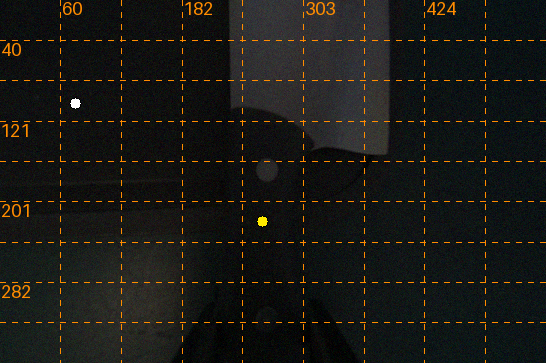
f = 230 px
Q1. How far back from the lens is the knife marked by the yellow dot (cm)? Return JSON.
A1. {"result_cm": 8.5}

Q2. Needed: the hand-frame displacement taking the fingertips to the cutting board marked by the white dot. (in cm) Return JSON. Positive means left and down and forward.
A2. {"left_cm": 7.4, "down_cm": -7.8, "forward_cm": 3.3}

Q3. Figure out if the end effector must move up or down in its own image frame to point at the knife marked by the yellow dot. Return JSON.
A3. {"result": "up"}

